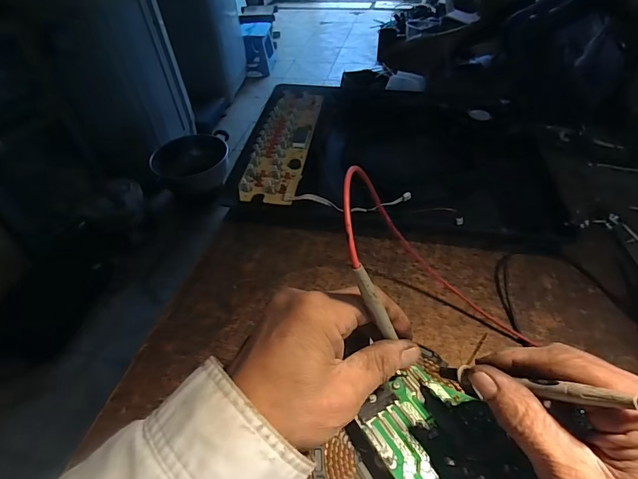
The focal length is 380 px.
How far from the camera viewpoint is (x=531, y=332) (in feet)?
1.134

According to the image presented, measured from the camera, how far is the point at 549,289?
1.235ft

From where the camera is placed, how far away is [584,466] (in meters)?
0.177

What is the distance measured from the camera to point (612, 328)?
347mm

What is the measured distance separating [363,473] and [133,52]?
1.660m

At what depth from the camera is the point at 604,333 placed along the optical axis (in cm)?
34.4

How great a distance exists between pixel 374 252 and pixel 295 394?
0.228 metres

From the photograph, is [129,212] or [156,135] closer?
[129,212]

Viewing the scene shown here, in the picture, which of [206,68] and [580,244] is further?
[206,68]

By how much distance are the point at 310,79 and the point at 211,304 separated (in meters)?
2.453

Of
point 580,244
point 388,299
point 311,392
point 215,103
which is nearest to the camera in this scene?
point 311,392

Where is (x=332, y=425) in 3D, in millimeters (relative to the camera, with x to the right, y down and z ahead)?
(7, 99, 205)

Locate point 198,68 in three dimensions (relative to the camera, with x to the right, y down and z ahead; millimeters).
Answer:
(-597, -843, 1877)

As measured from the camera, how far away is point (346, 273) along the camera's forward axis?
1.272 ft

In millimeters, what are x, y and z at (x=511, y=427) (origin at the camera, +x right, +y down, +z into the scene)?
(98, 95, 197)

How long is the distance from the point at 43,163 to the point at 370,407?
52.23 inches

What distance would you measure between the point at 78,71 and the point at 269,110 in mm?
1122

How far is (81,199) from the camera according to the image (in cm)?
133.7

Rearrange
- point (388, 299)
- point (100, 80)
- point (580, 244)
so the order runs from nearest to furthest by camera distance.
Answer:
point (388, 299)
point (580, 244)
point (100, 80)

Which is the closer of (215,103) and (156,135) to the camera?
(156,135)

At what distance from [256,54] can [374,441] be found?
105.57 inches

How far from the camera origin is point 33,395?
1.019 m

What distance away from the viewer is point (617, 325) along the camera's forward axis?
1.143ft
